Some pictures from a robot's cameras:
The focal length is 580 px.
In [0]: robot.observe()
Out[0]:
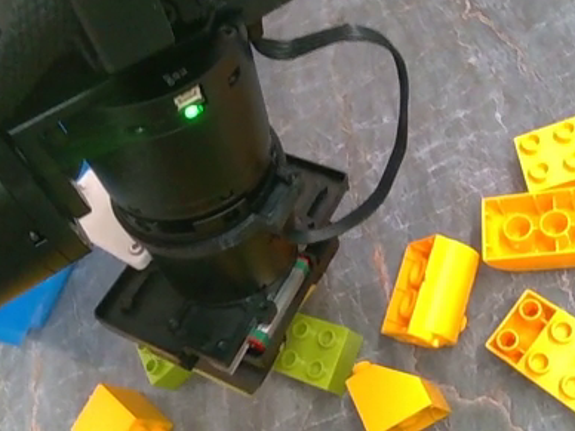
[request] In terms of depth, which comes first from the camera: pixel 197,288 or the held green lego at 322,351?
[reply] pixel 197,288
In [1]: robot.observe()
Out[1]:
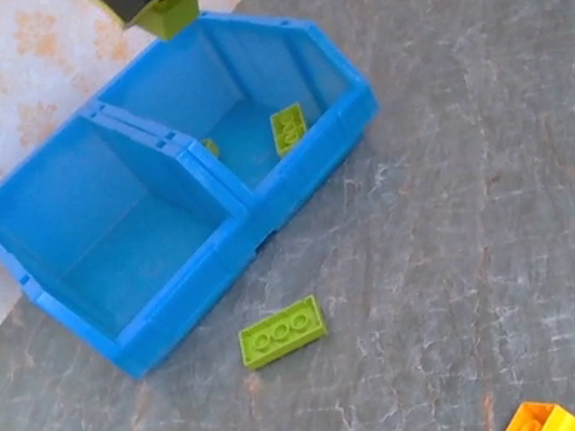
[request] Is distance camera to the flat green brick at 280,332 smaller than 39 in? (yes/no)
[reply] yes
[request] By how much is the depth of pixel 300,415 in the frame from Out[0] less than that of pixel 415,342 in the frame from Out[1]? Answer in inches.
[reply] 3.1 in
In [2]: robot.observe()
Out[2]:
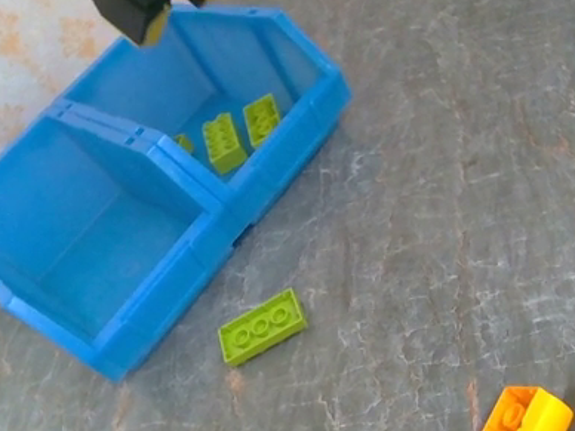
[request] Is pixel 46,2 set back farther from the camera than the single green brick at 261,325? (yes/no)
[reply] yes
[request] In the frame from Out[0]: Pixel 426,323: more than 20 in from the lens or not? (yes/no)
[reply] no
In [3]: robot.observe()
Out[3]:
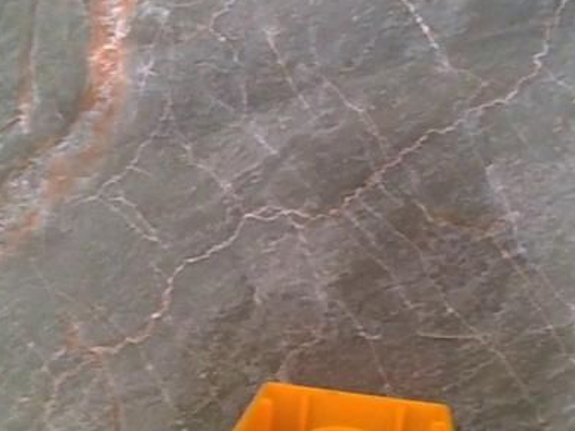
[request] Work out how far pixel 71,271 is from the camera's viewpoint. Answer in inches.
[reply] 4.1 in
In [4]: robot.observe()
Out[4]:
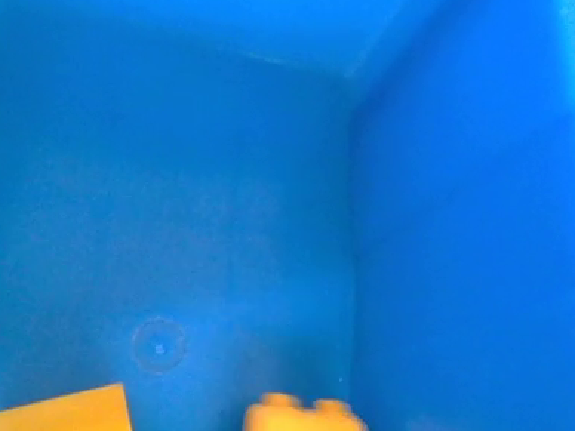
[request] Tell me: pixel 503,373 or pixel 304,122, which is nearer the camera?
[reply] pixel 503,373
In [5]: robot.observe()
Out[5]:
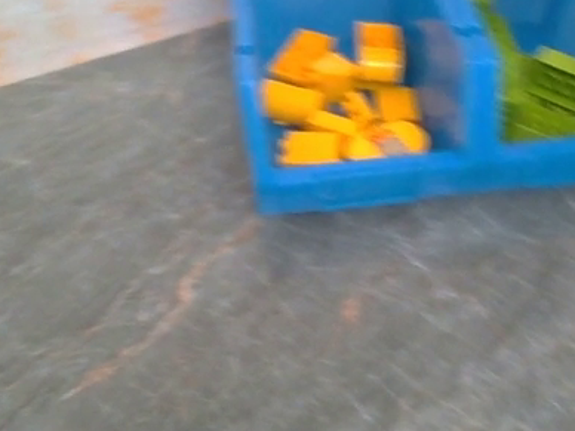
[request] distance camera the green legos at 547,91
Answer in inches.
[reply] 18.1 in
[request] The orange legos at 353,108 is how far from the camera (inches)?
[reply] 18.3 in
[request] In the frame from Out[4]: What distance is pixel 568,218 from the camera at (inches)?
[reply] 4.3 in
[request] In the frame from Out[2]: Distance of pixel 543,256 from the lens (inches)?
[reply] 14.0 in
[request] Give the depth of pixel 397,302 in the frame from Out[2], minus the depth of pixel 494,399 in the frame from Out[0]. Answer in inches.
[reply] 5.3 in
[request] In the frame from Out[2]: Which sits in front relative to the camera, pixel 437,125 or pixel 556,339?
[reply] pixel 556,339
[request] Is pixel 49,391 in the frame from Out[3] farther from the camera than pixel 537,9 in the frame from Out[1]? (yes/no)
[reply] no
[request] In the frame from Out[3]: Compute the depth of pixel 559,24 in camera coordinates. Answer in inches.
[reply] 3.5 in
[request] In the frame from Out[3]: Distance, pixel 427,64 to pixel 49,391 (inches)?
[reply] 3.4 in
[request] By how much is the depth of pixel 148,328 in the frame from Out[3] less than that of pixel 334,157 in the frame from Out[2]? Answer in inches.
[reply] 16.1 in
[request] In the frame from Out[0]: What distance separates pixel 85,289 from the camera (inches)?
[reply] 16.8 in
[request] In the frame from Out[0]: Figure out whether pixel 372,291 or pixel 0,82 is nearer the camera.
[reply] pixel 0,82
